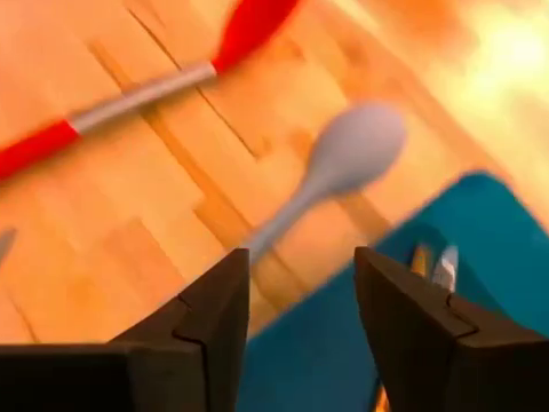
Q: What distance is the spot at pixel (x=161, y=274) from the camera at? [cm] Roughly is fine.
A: 24 cm.
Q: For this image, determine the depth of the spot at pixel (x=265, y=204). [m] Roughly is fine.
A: 0.26 m.
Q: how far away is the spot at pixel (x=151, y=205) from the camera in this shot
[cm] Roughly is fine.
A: 25 cm.
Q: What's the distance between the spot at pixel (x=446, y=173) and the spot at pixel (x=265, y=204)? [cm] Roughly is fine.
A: 14 cm.
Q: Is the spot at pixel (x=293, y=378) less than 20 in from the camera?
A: Yes.
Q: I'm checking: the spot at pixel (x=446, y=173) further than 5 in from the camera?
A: Yes.
